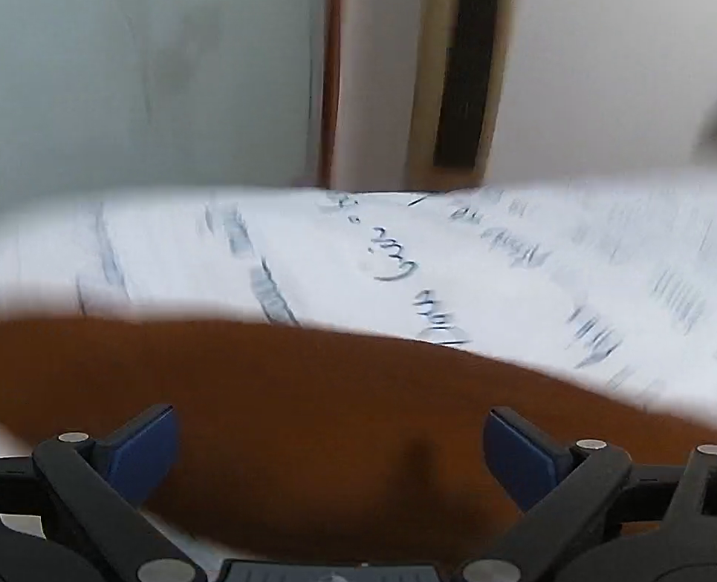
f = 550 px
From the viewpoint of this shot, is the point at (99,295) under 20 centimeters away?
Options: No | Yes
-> No
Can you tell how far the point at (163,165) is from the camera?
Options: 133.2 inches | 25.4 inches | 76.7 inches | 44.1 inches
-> 25.4 inches
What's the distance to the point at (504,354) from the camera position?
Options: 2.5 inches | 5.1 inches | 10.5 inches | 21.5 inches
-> 10.5 inches
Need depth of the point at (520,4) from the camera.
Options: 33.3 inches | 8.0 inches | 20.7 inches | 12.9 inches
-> 33.3 inches
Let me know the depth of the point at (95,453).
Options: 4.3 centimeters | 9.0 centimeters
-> 9.0 centimeters
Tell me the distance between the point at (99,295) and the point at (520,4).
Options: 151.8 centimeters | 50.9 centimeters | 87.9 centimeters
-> 87.9 centimeters
